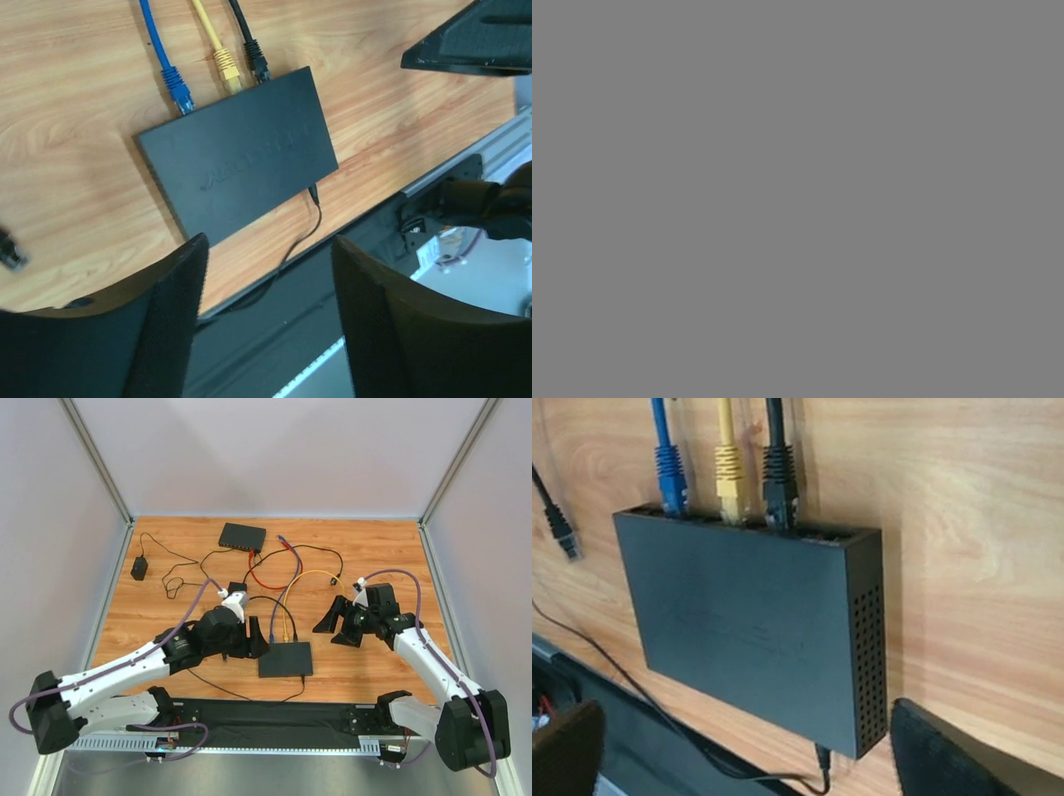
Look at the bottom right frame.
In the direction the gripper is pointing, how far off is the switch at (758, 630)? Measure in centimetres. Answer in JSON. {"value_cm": 9}
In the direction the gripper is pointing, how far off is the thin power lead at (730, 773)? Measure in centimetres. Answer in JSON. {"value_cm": 9}
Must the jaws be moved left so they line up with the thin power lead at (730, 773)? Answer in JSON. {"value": true}
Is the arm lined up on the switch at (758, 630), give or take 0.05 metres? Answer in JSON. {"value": false}
